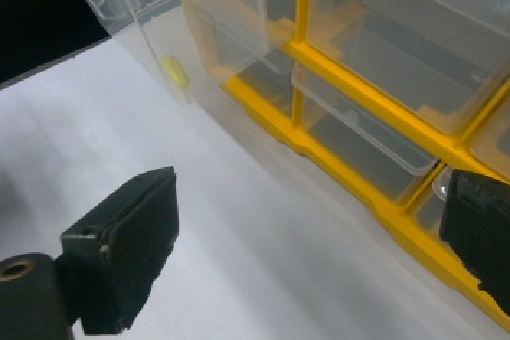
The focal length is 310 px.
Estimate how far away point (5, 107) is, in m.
0.352
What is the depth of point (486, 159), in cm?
16.0
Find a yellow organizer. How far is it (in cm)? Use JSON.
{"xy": [395, 213], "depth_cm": 24.9}
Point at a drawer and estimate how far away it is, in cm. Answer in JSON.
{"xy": [389, 160], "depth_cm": 21.6}
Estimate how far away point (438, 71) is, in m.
0.152
